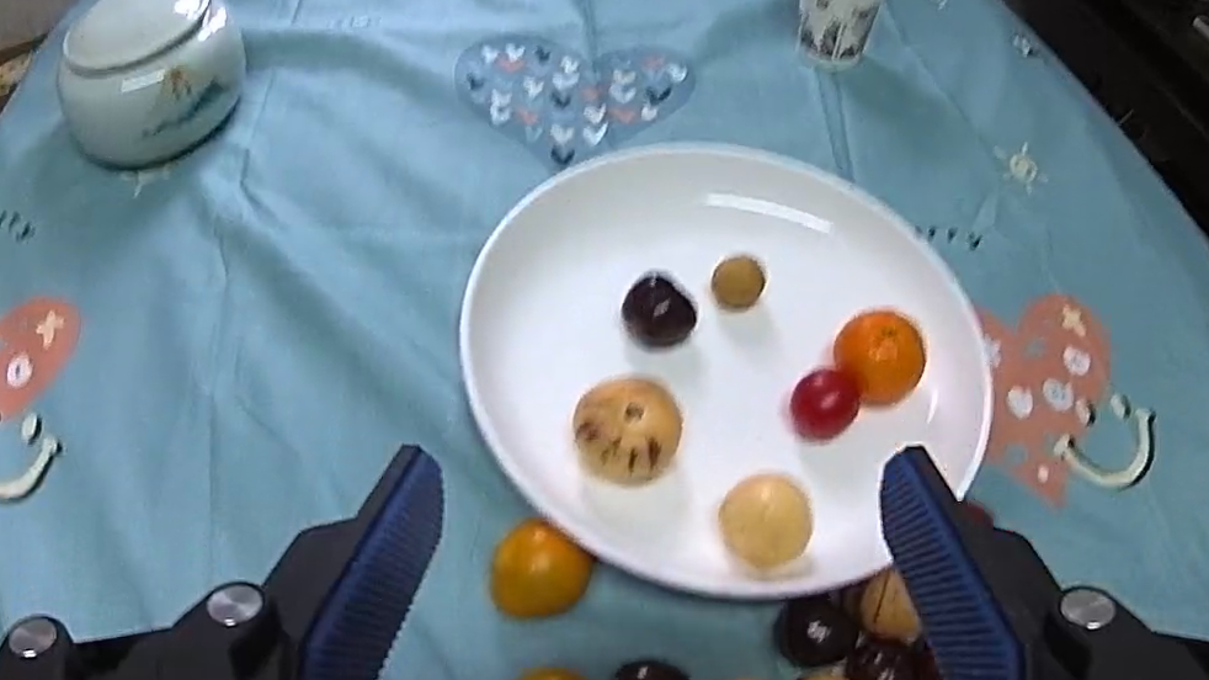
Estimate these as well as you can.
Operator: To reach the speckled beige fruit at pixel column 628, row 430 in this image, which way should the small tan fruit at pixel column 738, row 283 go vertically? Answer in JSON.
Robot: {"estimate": "down"}
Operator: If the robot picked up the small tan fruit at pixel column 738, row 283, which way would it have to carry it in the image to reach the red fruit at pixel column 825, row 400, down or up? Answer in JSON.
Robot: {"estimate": "down"}
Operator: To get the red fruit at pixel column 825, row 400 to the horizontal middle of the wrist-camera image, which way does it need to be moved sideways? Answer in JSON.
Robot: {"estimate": "left"}
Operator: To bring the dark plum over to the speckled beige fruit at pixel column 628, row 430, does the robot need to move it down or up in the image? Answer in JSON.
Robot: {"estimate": "down"}
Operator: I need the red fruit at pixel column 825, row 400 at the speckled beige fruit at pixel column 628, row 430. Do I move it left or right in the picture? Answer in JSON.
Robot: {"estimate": "left"}
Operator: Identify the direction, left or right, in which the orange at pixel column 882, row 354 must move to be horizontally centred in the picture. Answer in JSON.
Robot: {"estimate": "left"}
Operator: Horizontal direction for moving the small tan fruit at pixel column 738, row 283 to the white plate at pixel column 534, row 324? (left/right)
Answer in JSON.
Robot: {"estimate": "left"}
